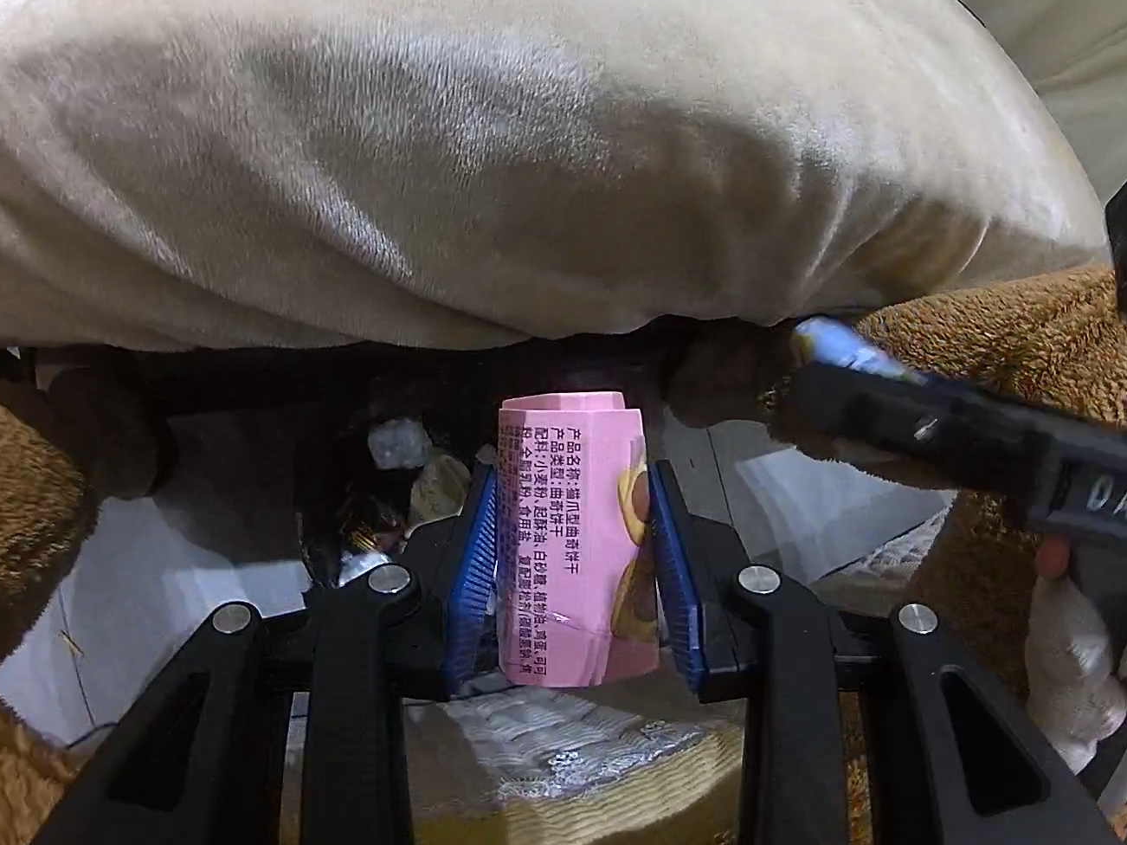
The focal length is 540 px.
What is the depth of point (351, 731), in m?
0.047
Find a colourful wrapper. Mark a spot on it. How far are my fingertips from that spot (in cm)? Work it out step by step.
Where the fingertips would meet: pixel (577, 489), depth ≈ 13.1 cm
Colourful wrapper: pixel (576, 582), depth ≈ 9.4 cm
Forward = object depth − fingertip depth = 9.4 − 13.1 = -3.7 cm
Right of the fingertips ≈ 0.0 cm
Down from the fingertips ≈ 0.9 cm
Distance = √(forward² + right² + down²) = √((-3.7)² + 0.0² + 0.9²) = 3.8 cm
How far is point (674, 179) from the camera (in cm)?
17.1
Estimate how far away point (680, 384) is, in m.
0.556
